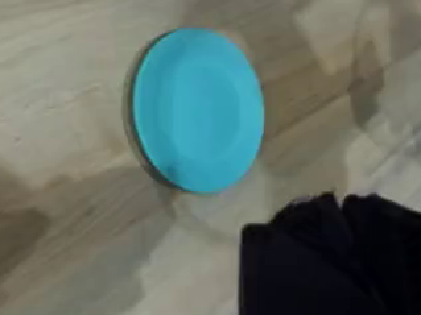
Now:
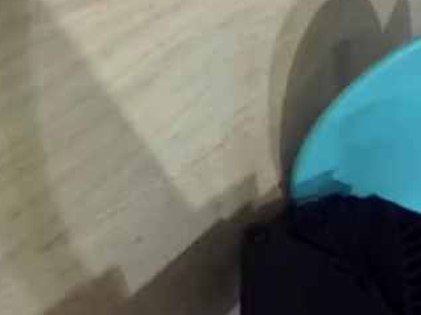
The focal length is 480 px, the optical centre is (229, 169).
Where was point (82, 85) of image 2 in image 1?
out of view
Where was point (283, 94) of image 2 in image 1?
[123, 79]
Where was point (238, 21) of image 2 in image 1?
[74, 37]
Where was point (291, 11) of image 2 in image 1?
[118, 34]
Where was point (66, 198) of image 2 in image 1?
out of view
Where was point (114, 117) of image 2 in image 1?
out of view
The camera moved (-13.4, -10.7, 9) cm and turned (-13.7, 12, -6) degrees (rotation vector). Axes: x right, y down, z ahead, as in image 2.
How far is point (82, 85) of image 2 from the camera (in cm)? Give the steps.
In image 1: out of view, so can't triangulate
Depth ~ 10.1 cm
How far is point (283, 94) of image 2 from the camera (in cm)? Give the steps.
In image 1: (123, 79)
Lens distortion: small
With the camera's turn undone = (123, 79) rotated by (13.7, -12, 6) degrees = (15, -79)
Shift in x = 15 - 283 = -268 px
Pixels from centre = 15 - 229 = -214 px
Depth = (focal length * move right - pixels from centre * move ahead) / shift = (480 * (-13.4) - (-214) * 9) / (-268) = (-6432 - (-1926)) / (-268) = -4506 / (-268) = 16.8 cm
